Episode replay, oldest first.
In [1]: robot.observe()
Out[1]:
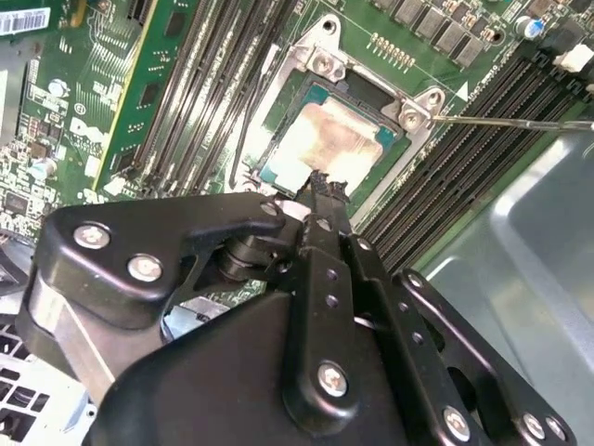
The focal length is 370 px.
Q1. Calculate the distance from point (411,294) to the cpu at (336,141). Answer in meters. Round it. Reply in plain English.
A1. As the crow flies, point (411,294) to the cpu at (336,141) is 0.08 m.

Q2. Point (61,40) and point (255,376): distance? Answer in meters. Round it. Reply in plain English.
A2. The vector from point (61,40) to point (255,376) has a length of 0.17 m.

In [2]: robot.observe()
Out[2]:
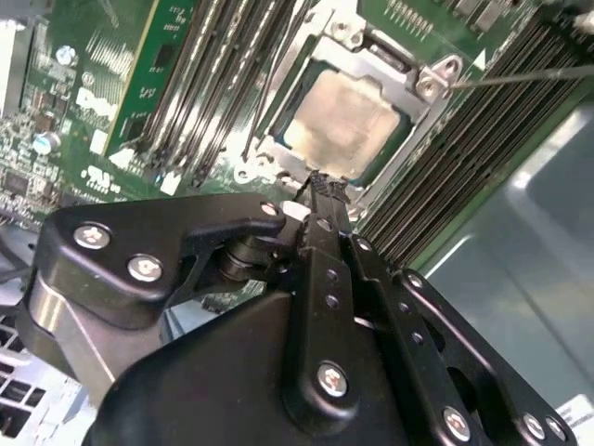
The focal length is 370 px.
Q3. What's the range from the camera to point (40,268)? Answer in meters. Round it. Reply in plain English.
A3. The scene depth at point (40,268) is 0.07 m.

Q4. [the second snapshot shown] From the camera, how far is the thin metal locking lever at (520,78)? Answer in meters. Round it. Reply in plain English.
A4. The depth of the thin metal locking lever at (520,78) is 0.16 m.

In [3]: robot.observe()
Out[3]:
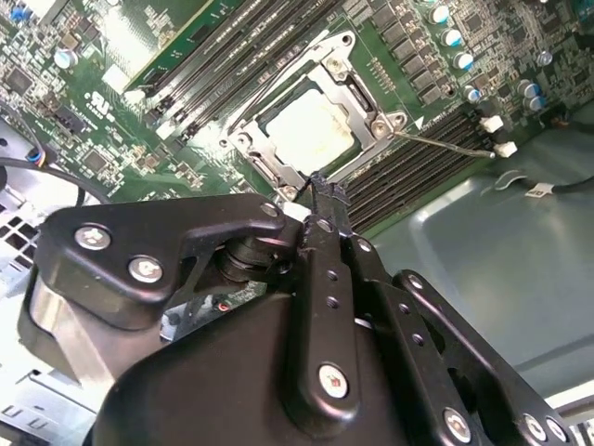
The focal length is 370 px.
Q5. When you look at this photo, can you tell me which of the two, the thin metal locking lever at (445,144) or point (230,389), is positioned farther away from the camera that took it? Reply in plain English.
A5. For the thin metal locking lever at (445,144) versus point (230,389), the deeper object is the thin metal locking lever at (445,144).

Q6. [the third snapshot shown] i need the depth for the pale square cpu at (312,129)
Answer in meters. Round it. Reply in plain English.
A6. The pale square cpu at (312,129) appears at a camera distance of 0.22 m.

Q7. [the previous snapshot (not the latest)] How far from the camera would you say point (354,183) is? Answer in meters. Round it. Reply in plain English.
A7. Point (354,183) is at a depth of 0.19 m.

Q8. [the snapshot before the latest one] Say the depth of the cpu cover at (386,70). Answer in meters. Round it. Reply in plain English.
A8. The z-distance from the camera to the cpu cover at (386,70) is 0.16 m.

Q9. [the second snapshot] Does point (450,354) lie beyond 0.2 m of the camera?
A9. no

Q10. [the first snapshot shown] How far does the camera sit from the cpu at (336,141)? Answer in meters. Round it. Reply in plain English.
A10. Relative to the camera, the cpu at (336,141) sits at a depth of 0.17 m.

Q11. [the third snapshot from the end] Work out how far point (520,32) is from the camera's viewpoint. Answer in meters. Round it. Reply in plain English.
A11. Seen from the camera, point (520,32) lies at a depth of 0.14 m.

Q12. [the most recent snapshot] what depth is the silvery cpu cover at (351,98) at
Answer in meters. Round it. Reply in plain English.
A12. The estimated depth of the silvery cpu cover at (351,98) from the camera is 0.21 m.

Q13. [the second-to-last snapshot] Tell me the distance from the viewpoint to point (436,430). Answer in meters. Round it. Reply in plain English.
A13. By my estimate, point (436,430) is 0.06 m from the camera.

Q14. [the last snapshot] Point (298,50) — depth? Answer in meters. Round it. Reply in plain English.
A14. The distance between the camera and point (298,50) comes out to 0.20 m.

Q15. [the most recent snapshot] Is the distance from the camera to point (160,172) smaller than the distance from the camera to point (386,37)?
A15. no

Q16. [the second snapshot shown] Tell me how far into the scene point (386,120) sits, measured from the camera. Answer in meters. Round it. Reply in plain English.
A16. The camera is separated from point (386,120) by 0.17 m.

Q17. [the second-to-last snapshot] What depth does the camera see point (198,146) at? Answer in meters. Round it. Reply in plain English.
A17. The distance between the lens and point (198,146) is 0.18 m.

